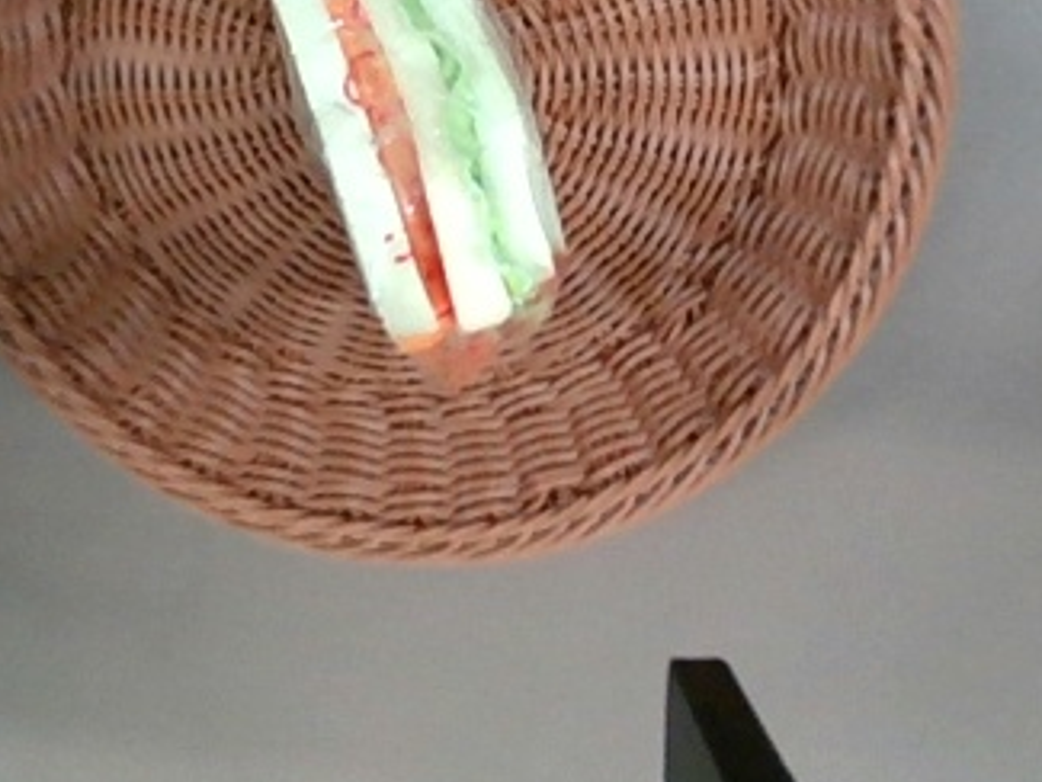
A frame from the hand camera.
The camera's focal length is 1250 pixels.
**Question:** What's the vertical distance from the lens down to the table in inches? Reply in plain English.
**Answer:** The camera is at 15.4 inches.

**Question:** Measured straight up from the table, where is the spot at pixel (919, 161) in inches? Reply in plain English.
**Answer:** Its height is 2.3 inches.

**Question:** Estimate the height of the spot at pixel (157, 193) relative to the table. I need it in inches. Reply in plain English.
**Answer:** It's 0.6 inches up.

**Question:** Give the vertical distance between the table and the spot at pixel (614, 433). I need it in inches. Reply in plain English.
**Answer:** It's 1.5 inches up.

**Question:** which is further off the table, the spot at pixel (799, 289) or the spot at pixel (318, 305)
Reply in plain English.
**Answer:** It's the spot at pixel (799, 289).

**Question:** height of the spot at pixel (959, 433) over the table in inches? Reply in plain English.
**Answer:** It's 0.0 inches up.

